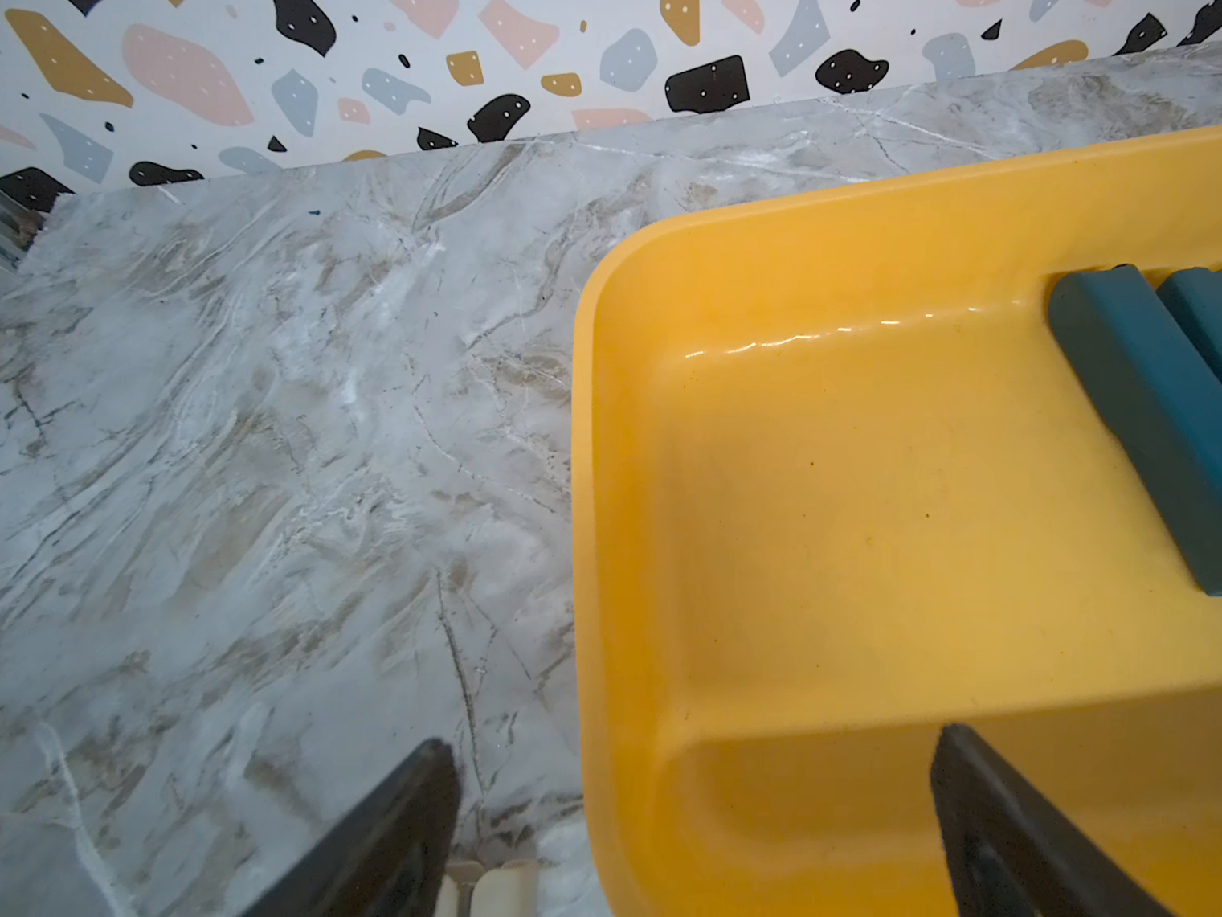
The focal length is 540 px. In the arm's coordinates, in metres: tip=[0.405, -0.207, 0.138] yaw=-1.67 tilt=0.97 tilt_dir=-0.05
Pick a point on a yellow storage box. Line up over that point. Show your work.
Yellow storage box: at (590, 455)
Where the gripper would land: (706, 768)
Error right in the image: about -0.035 m
Error up in the image: about 0.086 m
Image right, in the arm's axes = (cos(yaw), sin(yaw)) = (cos(-1.67), sin(-1.67)) = (-0.099, -0.995)
Image up, in the arm's axes = (-sin(yaw), cos(yaw)) = (0.995, -0.099)
Move = error right * image right + error up * image up = -0.035 * (-0.099, -0.995) + 0.086 * (0.995, -0.099) = (0.089, 0.026) m
Target = tip + move = (0.405, -0.207) + (0.089, 0.026) = (0.494, -0.181) m
Length of the move = sqrt(0.089^2 + 0.026^2) = 0.093 m
Lined up before the move (within 0.02 m)? 0.093 >= 0.02, so no
